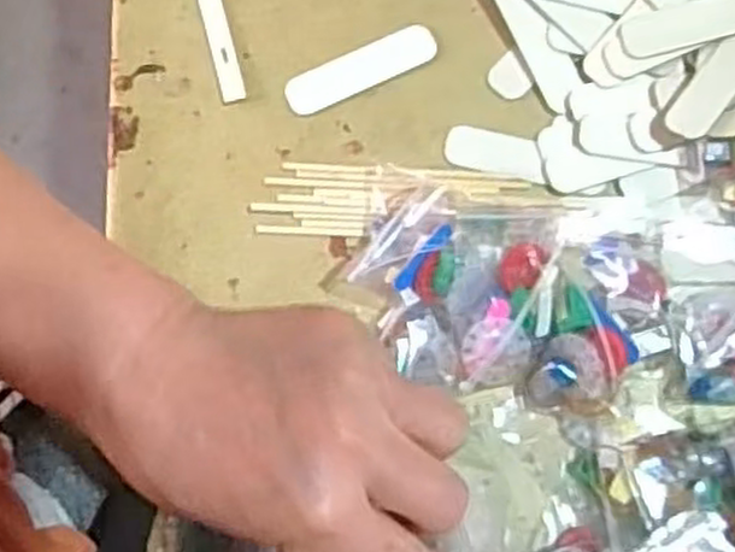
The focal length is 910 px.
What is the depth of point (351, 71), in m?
0.59
